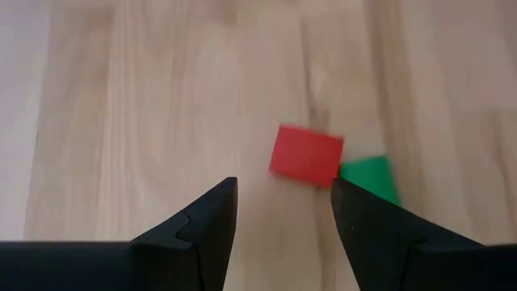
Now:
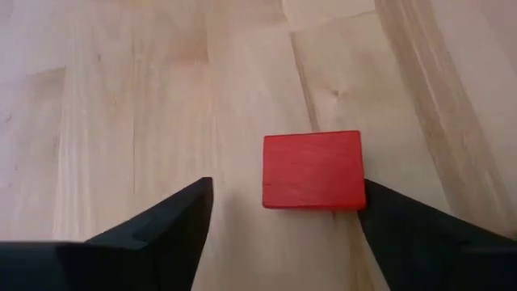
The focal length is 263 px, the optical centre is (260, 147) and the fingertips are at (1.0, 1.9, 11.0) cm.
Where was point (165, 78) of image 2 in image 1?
[200, 34]
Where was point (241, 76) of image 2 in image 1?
[259, 45]
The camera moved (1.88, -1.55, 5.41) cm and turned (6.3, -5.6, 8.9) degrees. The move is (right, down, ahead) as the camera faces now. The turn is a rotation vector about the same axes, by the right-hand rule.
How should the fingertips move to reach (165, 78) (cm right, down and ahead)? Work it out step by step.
Same point in image 1: (200, 34)
Lens distortion: small
Without the rotation = (200, 34) rotated by (-6.3, 5.6, -8.9) degrees = (215, 77)
Shift in x = 215 − 165 = 50 px
Pixels from centre = 215 − 260 = -45 px
Depth = (focal length × move right − pixels from centre × move ahead) ÷ shift = (263 × 1.88 − (-45) × 5.41) ÷ 50 = (494.44 − (-243.45)) ÷ 50 = 737.89 ÷ 50 = 14.8 cm
Right of the camera = (x − centre x) × depth ÷ focal length = (165 − 260) × 14.8 ÷ 263 = -5.3 cm
Down from the camera = (y − centre y) × depth ÷ focal length = (78 − 147) × 14.8 ÷ 263 = -3.9 cm
From the fingertips = (right, down, depth) − fingertips = (-5.3, -3.9, 14.8) − (1.0, 1.9, 11.0) = (-6.3, -5.8, 3.8) cm
Would the fingertips close on that exact spot? no
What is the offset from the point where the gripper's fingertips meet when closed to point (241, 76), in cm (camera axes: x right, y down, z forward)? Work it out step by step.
Same point in image 1: (259, 45)
Lens distortion: small
Without the rotation = (259, 45) rotated by (-6.3, 5.6, -8.9) degrees = (271, 76)
Shift in x = 271 − 241 = 30 px
Pixels from centre = 271 − 260 = 11 px
Depth = (focal length × move right − pixels from centre × move ahead) ÷ shift = (263 × 1.88 − 11 × 5.41) ÷ 30 = (494.44 − 59.51) ÷ 30 = 434.93 ÷ 30 = 14.5 cm
Right of the camera = (x − centre x) × depth ÷ focal length = (241 − 260) × 14.5 ÷ 263 = -1.0 cm
Down from the camera = (y − centre y) × depth ÷ focal length = (76 − 147) × 14.5 ÷ 263 = -3.9 cm
From the fingertips = (right, down, depth) − fingertips = (-1.0, -3.9, 14.5) − (1.0, 1.9, 11.0) = (-2.0, -5.8, 3.5) cm
Would the fingertips close on that exact spot? no
